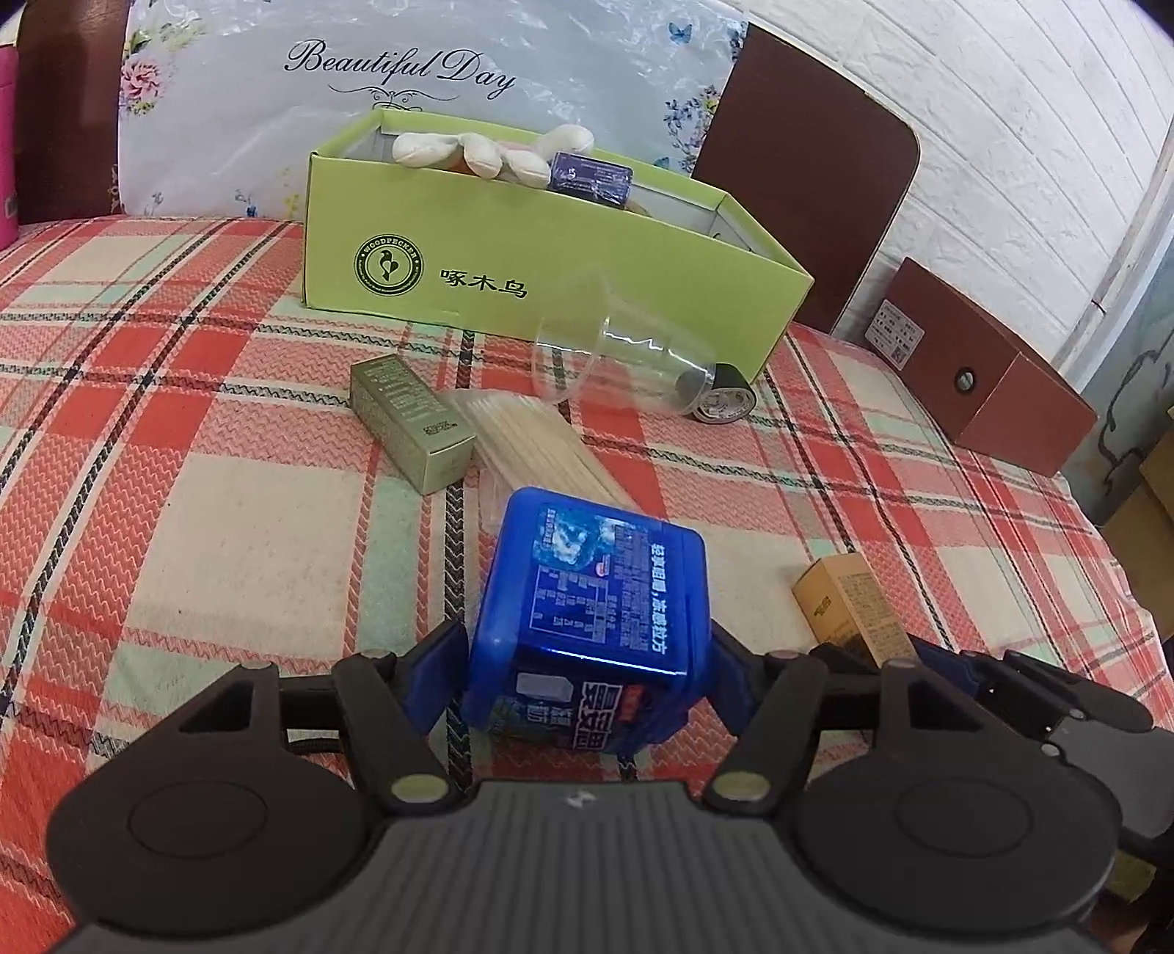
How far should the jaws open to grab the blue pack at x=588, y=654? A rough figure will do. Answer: approximately 2 inches
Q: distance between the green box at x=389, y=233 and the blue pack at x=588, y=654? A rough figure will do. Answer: approximately 9 inches
